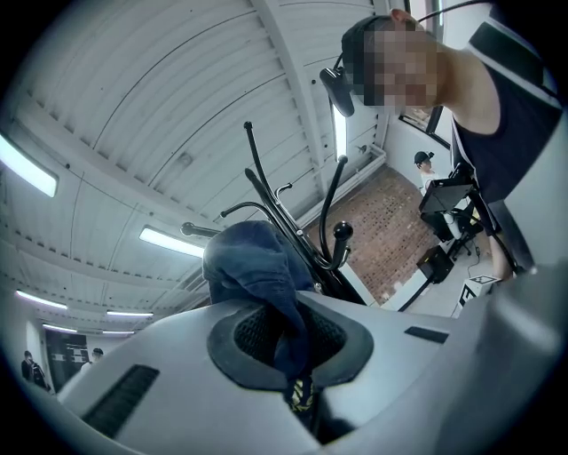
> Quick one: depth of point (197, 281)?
~2.47 m.
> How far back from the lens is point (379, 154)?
~2.35 m.
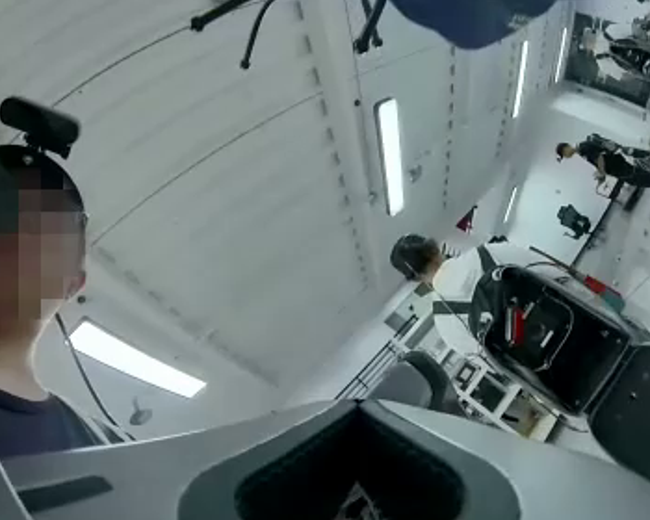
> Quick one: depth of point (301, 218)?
~2.42 m.
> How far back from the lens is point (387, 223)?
~3.19 m.
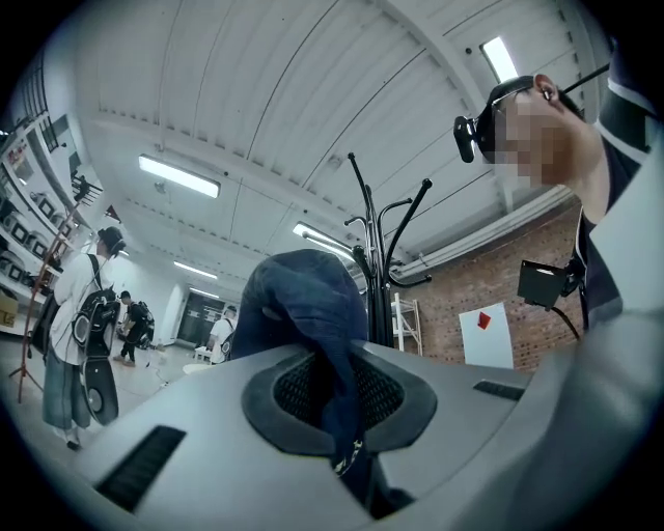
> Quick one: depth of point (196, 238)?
~2.43 m.
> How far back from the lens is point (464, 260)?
~2.00 m.
